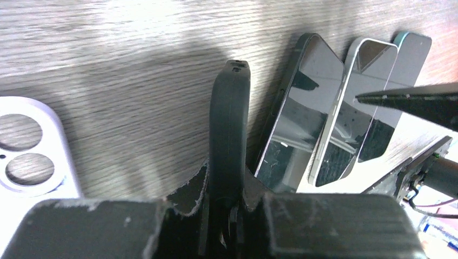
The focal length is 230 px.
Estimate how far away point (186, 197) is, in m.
0.080
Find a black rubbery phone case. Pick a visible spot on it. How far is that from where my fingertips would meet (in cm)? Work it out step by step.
Where the fingertips would meet: at (223, 158), depth ≈ 14.9 cm
Black rubbery phone case: at (229, 102), depth ≈ 7.3 cm
Forward = object depth - fingertip depth = 7.3 - 14.9 = -7.6 cm
Right of the fingertips ≈ 0.3 cm
Down from the fingertips ≈ -2.7 cm
Distance = √(forward² + right² + down²) = √((-7.6)² + 0.3² + (-2.7)²) = 8.1 cm
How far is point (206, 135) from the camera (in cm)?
14.8
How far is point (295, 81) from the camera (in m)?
0.161
